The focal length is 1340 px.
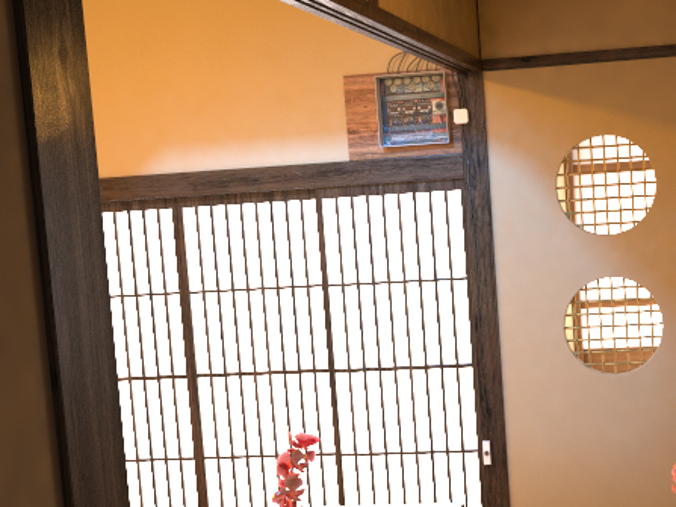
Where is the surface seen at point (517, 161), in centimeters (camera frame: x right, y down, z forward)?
(76, -39, 568)

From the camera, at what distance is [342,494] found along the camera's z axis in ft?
19.6

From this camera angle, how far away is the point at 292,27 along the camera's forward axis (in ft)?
19.4

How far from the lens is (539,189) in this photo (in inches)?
223

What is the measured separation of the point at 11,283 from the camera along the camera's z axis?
71.9 inches

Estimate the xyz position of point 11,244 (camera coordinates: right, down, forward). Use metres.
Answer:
(-0.43, -0.01, 1.83)

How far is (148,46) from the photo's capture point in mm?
6078

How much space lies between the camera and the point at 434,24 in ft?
15.6

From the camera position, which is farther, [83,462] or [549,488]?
[549,488]

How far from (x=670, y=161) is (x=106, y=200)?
250 centimetres

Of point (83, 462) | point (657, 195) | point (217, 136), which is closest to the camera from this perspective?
point (83, 462)

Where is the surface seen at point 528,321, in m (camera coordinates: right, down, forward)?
(0.82, 0.29, 5.70)

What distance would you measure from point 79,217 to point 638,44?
3.96 meters

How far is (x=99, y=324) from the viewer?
6.66 feet

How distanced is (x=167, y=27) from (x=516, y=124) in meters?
1.60

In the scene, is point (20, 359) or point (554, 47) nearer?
point (20, 359)

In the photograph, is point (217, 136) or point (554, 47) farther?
point (217, 136)

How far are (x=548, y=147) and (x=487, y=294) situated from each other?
2.22ft

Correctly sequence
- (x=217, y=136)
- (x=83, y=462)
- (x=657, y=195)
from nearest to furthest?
(x=83, y=462), (x=657, y=195), (x=217, y=136)

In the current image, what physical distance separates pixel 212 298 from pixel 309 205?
0.85 m

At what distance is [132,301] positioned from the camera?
849 centimetres

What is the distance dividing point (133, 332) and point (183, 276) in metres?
2.43

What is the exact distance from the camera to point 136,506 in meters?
8.50
